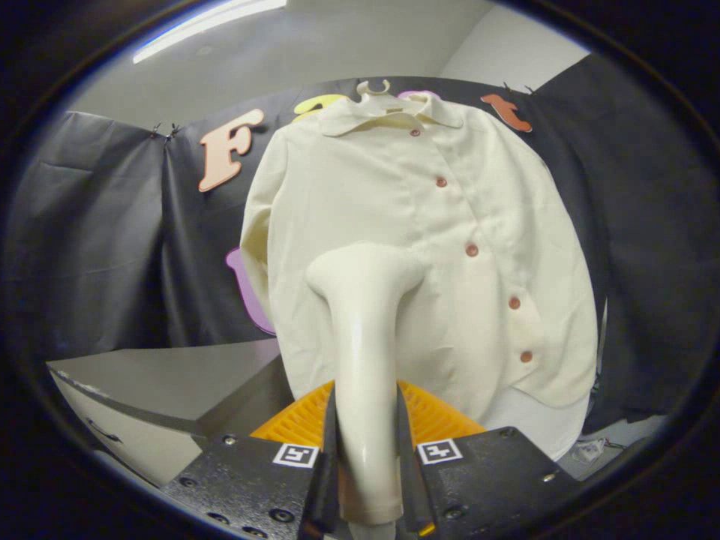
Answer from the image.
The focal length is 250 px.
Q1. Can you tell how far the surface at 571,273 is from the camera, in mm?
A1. 231 millimeters

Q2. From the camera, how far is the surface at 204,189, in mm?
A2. 632 millimeters

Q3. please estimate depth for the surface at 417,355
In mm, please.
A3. 223 millimeters

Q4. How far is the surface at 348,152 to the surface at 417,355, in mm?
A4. 283 millimeters

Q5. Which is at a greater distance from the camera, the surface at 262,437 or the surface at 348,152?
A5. The surface at 348,152

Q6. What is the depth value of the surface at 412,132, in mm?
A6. 284 millimeters

